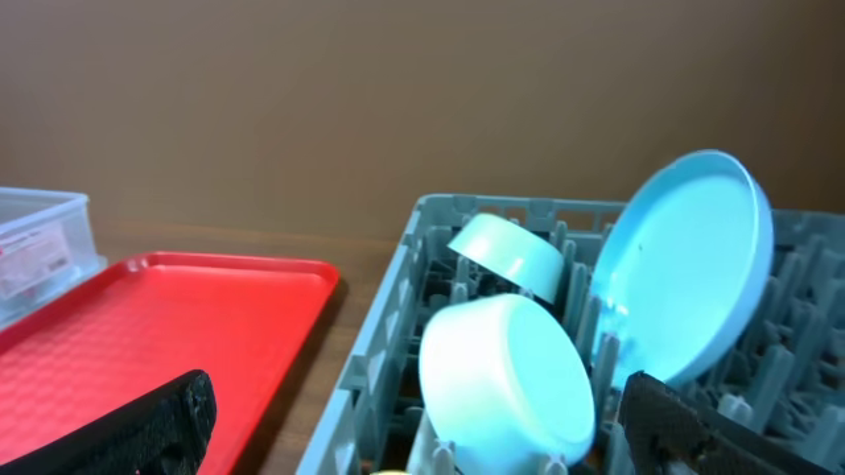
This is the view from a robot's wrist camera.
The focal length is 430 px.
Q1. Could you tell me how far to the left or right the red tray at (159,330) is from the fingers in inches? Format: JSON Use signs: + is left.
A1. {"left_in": 10.6}

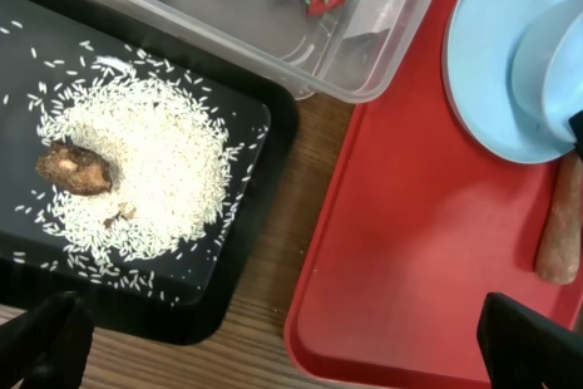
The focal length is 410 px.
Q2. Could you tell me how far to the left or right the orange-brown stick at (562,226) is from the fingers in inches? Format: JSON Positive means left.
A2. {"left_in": -10.0}

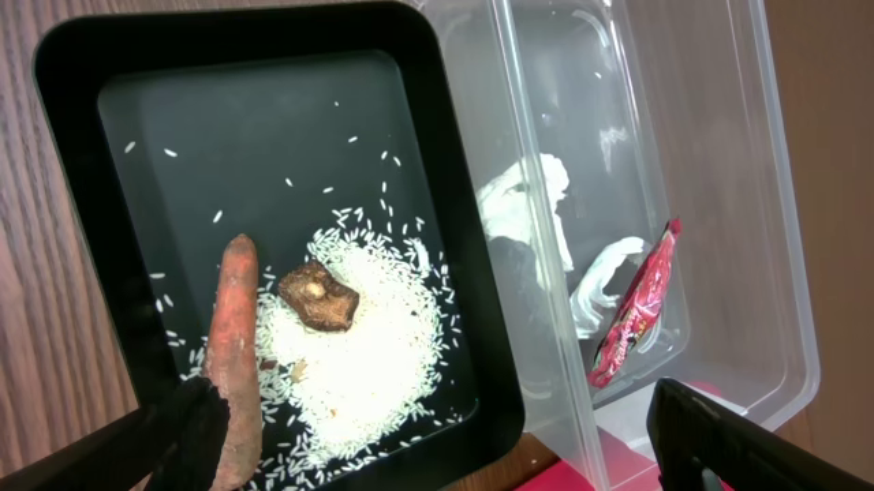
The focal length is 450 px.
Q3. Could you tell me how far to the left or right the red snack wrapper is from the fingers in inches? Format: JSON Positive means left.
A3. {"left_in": -5.4}

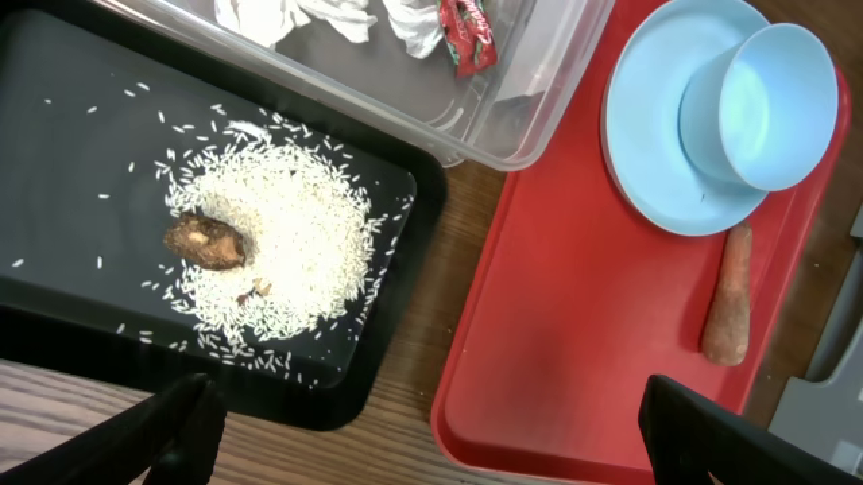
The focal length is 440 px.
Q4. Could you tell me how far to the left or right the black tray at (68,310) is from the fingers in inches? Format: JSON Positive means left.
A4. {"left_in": 8.5}

